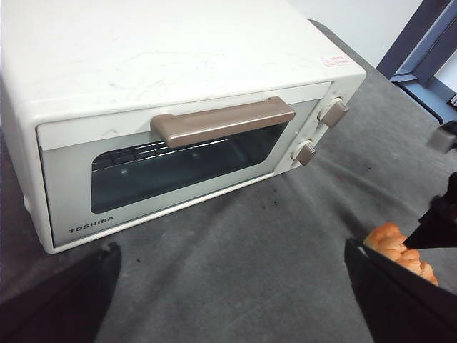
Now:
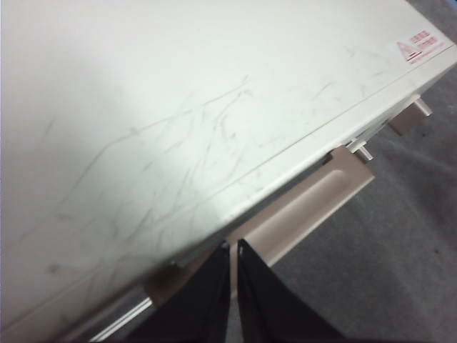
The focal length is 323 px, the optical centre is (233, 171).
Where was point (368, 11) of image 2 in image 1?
[305, 41]
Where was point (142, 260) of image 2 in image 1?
[154, 95]
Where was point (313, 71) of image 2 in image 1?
[263, 56]
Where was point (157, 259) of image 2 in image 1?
[162, 97]
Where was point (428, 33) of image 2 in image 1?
[343, 58]
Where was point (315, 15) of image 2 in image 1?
[271, 35]
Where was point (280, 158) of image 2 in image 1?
[236, 81]
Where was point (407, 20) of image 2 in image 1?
[330, 50]
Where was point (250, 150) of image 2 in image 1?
[219, 74]
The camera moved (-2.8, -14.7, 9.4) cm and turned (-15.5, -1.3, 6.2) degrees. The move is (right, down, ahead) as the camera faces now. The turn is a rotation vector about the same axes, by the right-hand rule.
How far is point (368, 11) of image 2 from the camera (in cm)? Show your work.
In image 1: (305, 41)
Lens distortion: small
Corrected for the turn = (305, 41) rotated by (15.5, 1.3, -6.2) degrees = (304, -87)
Parallax in y = -87 - 11 = -98 px
Pixels from centre = -87 - 171 = -258 px
Depth = (focal length * move down - pixels from centre * move ahead) / parallax = (323 * (-14.7) - (-258) * 9.4) / (-98) = (-4748.1 - (-2425.2)) / (-98) = -2322.9 / (-98) = 23.7 cm
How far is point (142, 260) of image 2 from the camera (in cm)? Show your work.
In image 1: (154, 95)
Lens distortion: small
Corrected for the turn = (154, 95) rotated by (15.5, 1.3, -6.2) degrees = (140, 5)
Parallax in y = 5 - 260 = -255 px
Pixels from centre = 5 - 171 = -166 px
Depth = (focal length * move down - pixels from centre * move ahead) / parallax = (323 * (-14.7) - (-166) * 9.4) / (-255) = (-4748.1 - (-1560.4)) / (-255) = -3187.7 / (-255) = 12.5 cm
